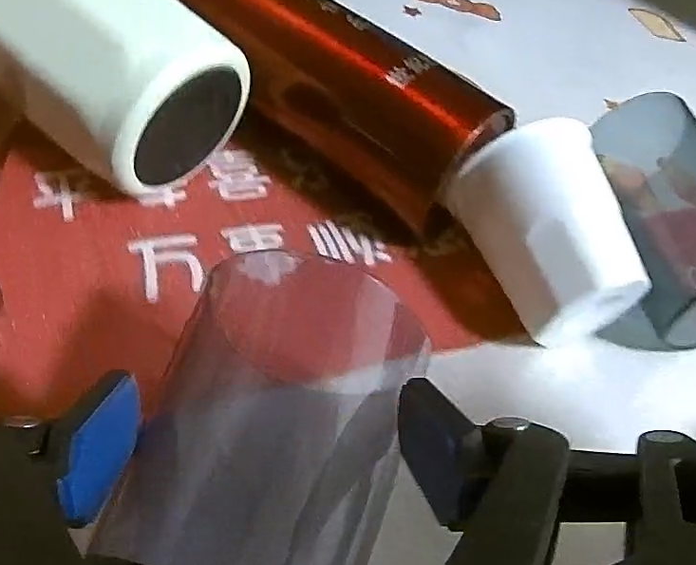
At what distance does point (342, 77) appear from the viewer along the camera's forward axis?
0.267 m

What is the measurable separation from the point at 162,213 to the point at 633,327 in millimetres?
197

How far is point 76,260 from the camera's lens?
0.243 metres

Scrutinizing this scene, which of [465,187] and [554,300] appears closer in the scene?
[554,300]

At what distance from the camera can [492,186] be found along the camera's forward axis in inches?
9.92

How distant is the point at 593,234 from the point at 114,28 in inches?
7.08

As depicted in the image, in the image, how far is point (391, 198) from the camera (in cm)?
26.7

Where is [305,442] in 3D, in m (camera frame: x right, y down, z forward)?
(-0.008, 0.031, 0.136)

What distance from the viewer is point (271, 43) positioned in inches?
10.95

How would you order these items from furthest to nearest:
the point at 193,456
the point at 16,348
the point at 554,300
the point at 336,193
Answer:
the point at 336,193
the point at 554,300
the point at 16,348
the point at 193,456

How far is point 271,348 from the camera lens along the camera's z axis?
0.147 m

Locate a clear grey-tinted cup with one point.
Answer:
(277, 416)

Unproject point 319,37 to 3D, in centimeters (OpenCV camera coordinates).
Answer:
(-1.0, -9.8, 27.4)

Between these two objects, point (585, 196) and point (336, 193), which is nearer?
point (585, 196)

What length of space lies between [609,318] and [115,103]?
197 millimetres

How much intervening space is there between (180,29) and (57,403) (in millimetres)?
133

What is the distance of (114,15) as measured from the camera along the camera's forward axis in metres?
0.225

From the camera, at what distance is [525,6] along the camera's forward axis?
0.455m
